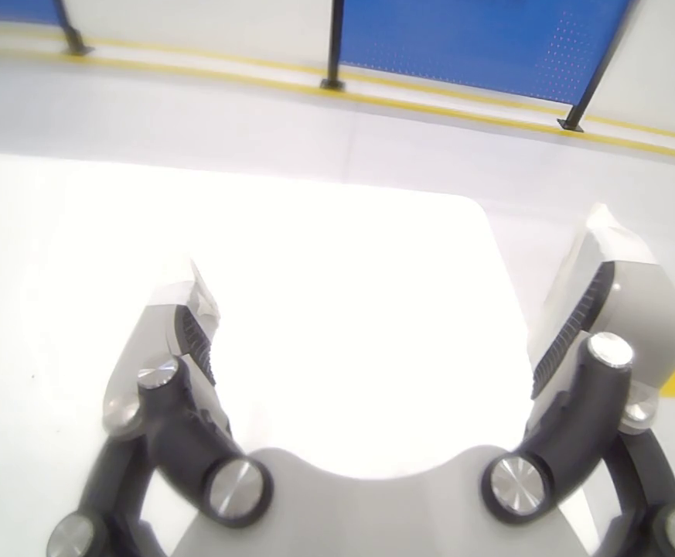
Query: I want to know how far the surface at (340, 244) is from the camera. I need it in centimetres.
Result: 39.3 centimetres.
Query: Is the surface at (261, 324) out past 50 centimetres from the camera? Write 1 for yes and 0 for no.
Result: 0
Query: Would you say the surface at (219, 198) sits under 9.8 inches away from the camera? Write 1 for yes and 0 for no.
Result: 0
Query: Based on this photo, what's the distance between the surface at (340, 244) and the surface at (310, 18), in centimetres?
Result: 193.9 centimetres.
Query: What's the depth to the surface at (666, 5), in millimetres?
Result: 1482 millimetres.
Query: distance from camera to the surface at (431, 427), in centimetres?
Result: 27.9 centimetres.
